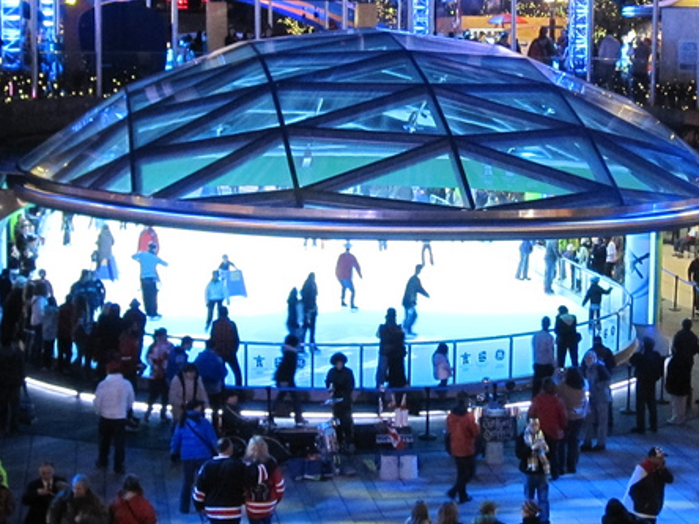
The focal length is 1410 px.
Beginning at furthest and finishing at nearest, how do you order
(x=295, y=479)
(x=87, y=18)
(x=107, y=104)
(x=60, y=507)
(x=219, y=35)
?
(x=87, y=18)
(x=219, y=35)
(x=107, y=104)
(x=295, y=479)
(x=60, y=507)

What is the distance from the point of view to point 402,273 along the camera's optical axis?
25.1 m

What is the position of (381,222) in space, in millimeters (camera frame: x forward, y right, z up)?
(17417, 403, 489)

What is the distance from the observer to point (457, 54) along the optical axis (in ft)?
74.9

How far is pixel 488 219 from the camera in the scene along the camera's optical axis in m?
17.8

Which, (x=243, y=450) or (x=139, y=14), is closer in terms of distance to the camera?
(x=243, y=450)

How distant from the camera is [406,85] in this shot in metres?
20.3

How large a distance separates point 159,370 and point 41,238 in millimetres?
10850

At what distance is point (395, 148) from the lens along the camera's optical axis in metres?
18.7

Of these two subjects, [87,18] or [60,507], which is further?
[87,18]

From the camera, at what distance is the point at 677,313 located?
26.6m

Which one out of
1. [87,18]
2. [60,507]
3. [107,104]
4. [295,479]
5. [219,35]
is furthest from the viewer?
[87,18]

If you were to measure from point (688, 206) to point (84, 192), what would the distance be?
8.21 m

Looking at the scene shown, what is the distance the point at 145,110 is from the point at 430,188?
512 cm

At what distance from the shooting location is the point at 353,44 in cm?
2283

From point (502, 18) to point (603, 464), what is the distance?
151 feet

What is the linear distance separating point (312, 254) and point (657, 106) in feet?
24.4

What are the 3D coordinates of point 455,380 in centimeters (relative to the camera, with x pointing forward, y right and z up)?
(2003, 152, -168)

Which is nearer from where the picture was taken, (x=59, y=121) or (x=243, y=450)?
(x=243, y=450)

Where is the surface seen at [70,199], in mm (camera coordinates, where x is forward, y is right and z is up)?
(19278, -3781, 858)

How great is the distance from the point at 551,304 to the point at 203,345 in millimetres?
6388

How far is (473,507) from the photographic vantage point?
15.7 meters

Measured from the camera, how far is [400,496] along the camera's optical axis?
16205 mm
